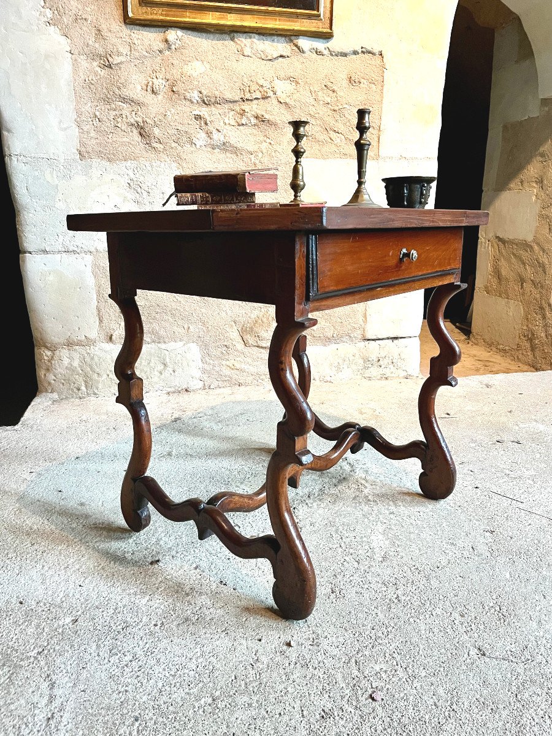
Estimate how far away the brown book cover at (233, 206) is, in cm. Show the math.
Endpoints: (196, 206), (280, 205)
Real size: about 16.7 cm
Size in the image = sqrt((280 - 196)^2 + (206 - 205)^2) = 84 px
Focal length: about 530 px
Distance from the camera = focal length * real size / size in the image = 530 * 16.7 / 84 = 105.4 cm
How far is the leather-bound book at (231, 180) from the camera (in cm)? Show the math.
Endpoints: (174, 183), (277, 180)
Real size: about 20.8 cm
Size in the image = sqrt((277 - 174)^2 + (183 - 180)^2) = 103 px
Distance from the camera = focal length * real size / size in the image = 530 * 20.8 / 103 = 107.0 cm
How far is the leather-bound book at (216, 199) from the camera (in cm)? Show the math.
Endpoints: (176, 198), (255, 199)
Real size: about 16.1 cm
Size in the image = sqrt((255 - 176)^2 + (199 - 198)^2) = 79 px
Distance from the camera = focal length * real size / size in the image = 530 * 16.1 / 79 = 108.0 cm
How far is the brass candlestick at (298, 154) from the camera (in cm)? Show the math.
Endpoints: (299, 120), (293, 204)
Real size: about 20.8 cm
Size in the image = sqrt((299 - 293)^2 + (204 - 120)^2) = 84 px
Distance from the camera = focal length * real size / size in the image = 530 * 20.8 / 84 = 131.2 cm
